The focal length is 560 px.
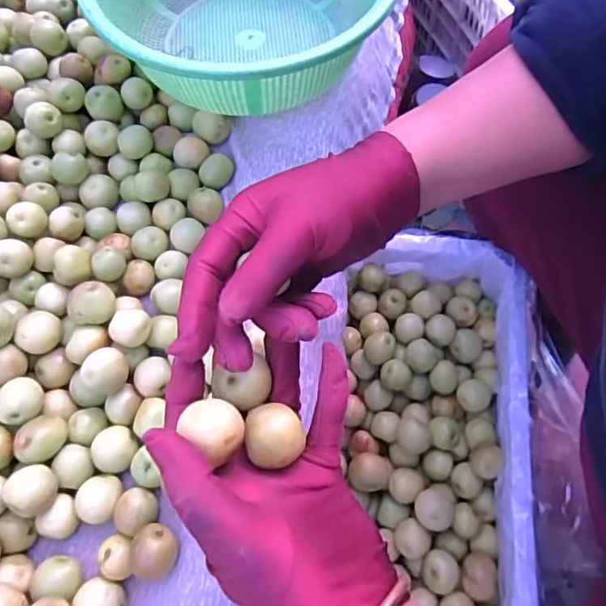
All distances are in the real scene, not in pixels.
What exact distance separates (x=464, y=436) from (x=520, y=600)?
14.5 cm

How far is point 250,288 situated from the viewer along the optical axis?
0.27 m

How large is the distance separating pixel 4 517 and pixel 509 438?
15.42 inches

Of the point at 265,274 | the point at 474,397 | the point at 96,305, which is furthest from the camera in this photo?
the point at 474,397

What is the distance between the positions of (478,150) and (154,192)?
289mm

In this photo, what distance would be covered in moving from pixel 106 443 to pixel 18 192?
21.8 cm

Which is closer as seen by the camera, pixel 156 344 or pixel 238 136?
pixel 156 344

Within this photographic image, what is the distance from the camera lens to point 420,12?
36.13 inches

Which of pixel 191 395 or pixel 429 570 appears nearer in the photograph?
pixel 191 395

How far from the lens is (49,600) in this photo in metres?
0.38

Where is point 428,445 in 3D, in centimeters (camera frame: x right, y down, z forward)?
(11.7, 13.0, 54.4)

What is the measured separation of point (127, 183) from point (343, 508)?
0.34 metres

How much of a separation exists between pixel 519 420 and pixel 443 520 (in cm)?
11.1

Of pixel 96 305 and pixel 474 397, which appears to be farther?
pixel 474 397

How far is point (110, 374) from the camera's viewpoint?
41.3 centimetres

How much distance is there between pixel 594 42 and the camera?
278 millimetres

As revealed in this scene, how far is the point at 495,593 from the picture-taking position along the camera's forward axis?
51.0 cm

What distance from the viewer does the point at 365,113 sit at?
0.54 metres

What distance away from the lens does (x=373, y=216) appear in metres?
0.29

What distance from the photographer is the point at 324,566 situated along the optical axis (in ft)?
0.83

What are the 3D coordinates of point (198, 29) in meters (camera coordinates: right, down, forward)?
(-0.102, -0.269, 0.520)

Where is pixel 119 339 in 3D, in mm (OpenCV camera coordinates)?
(-136, 25, 428)

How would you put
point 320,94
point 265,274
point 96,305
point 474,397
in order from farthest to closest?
point 474,397 → point 320,94 → point 96,305 → point 265,274
